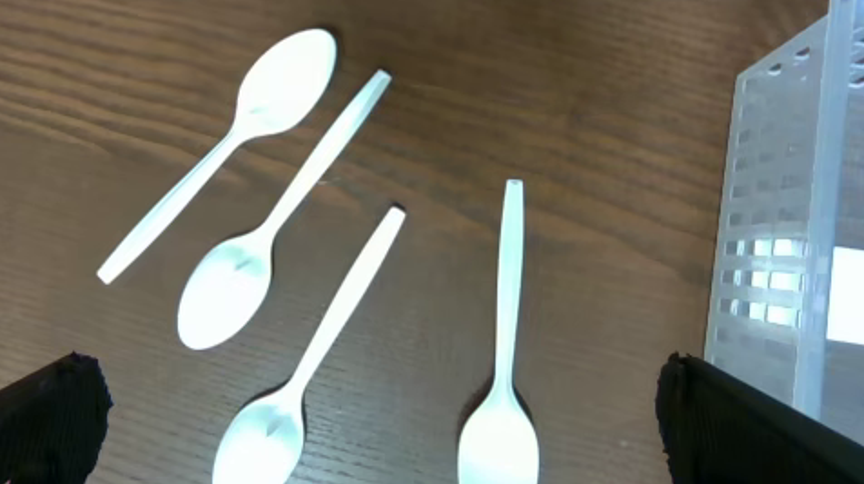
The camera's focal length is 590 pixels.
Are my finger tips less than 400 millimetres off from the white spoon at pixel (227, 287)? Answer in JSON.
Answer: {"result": true}
